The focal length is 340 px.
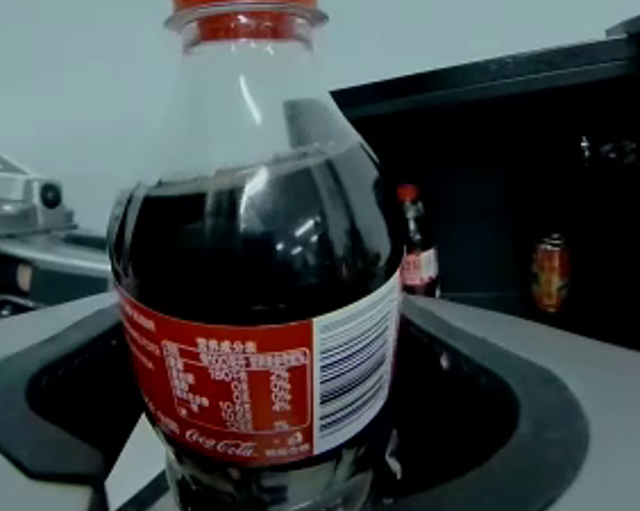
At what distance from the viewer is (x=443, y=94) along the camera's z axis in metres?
0.286

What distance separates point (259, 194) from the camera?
2.38 inches

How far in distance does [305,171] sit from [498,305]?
599mm

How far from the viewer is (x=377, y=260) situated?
71mm

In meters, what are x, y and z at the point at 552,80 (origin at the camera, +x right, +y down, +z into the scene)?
(0.205, -0.129, 0.246)

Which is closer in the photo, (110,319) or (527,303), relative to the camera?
(110,319)

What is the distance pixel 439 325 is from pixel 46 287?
17.2cm

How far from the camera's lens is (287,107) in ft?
0.206

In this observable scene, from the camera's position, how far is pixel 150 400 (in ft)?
0.261

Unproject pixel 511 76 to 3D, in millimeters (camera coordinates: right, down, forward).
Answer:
(172, -139, 255)

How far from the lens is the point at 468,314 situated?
86 millimetres

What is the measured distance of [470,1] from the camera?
49.3 centimetres

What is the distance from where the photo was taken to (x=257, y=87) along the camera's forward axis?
6.0 centimetres

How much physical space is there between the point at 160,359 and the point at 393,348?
53 millimetres

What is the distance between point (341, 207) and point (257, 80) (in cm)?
3.0

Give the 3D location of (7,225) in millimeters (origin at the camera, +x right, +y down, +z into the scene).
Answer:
(-172, -3, 149)

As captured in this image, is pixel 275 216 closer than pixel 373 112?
Yes

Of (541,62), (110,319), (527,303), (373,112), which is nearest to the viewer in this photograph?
(110,319)

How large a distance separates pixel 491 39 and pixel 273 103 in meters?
0.652

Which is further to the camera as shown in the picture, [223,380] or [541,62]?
[541,62]

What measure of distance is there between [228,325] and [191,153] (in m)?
0.032

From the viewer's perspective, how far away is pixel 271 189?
61 mm

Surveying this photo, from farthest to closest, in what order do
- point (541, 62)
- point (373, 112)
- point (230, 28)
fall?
1. point (373, 112)
2. point (541, 62)
3. point (230, 28)
